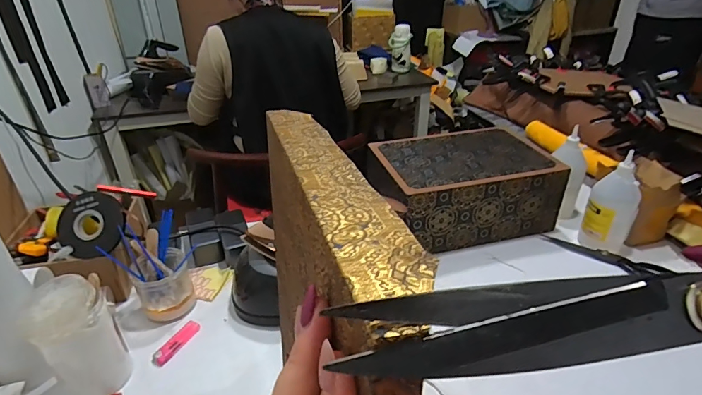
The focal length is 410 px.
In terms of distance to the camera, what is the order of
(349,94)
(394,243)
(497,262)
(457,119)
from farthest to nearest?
(457,119) → (349,94) → (497,262) → (394,243)

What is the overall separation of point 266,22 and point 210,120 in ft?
1.18

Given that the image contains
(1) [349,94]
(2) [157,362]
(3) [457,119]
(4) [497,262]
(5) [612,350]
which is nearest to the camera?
(5) [612,350]

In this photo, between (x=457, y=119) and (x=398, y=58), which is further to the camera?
(x=457, y=119)

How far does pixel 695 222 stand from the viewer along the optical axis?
0.76 meters

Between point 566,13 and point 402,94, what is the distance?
1009mm

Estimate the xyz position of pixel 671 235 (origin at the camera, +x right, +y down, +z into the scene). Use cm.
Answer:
(60.7, 7.1, 77.8)

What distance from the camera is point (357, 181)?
0.705ft

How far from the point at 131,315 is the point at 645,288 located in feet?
2.36

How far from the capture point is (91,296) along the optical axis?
0.51 m

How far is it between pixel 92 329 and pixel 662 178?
3.254 feet

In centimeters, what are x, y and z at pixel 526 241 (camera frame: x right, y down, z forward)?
(34.1, 8.6, 79.9)

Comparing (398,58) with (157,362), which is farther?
(398,58)

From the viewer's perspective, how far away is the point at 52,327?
1.548 feet

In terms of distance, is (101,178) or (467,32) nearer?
(101,178)

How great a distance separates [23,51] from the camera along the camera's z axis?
1111 mm

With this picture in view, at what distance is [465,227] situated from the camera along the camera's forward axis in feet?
2.54

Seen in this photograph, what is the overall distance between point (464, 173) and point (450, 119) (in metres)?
1.40

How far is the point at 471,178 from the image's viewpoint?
74.4 centimetres

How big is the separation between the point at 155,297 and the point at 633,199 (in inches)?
32.46

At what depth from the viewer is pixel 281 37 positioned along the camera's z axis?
121.9 cm

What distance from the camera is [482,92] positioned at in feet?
4.91

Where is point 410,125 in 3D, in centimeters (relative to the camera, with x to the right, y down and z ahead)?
(30.7, -37.3, 211.7)
